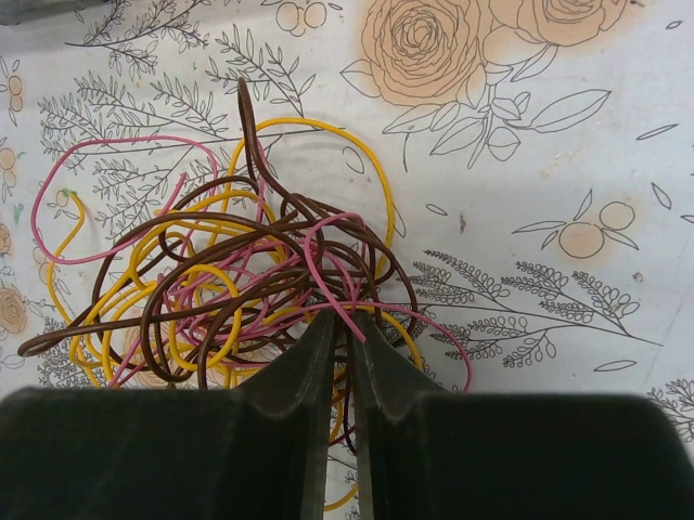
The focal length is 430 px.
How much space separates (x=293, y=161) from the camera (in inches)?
6.01

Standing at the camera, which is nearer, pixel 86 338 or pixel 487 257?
pixel 487 257

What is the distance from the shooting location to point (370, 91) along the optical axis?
13.8 cm

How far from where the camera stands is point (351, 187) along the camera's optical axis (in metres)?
0.146

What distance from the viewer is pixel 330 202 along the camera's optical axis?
0.491 feet

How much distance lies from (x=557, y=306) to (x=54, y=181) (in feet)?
0.733

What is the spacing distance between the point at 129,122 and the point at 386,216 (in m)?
0.120

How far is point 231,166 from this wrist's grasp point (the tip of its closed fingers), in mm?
71

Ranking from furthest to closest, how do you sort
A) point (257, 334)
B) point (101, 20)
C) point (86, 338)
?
point (86, 338), point (101, 20), point (257, 334)

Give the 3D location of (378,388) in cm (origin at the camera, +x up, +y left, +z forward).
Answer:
(-2.4, -0.6, 8.1)

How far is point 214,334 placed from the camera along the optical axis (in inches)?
4.95

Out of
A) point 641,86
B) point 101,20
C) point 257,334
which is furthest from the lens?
point 101,20

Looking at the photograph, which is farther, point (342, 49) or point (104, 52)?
point (104, 52)

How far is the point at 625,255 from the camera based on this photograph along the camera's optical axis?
119 millimetres

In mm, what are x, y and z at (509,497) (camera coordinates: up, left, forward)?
(-17, -12, 30)

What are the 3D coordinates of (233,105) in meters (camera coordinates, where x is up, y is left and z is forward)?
(0.059, 0.042, 0.158)

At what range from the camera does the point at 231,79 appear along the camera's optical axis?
0.157m

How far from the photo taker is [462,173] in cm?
13.2

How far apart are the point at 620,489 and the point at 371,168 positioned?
123 mm

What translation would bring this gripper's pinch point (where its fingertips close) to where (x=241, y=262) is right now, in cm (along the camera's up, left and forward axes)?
(2.0, 3.8, 1.0)

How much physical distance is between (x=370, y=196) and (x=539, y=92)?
0.059m

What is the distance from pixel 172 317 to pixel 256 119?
0.077 meters

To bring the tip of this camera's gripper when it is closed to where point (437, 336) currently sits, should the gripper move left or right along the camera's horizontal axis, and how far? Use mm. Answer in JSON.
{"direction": "right", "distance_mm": 32}

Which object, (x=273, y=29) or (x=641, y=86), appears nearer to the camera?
(x=641, y=86)

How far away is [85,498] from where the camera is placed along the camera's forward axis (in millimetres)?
29

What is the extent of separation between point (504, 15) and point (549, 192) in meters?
0.052

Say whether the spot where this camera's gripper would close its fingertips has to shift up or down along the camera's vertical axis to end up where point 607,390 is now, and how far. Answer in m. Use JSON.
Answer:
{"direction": "down", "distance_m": 0.018}
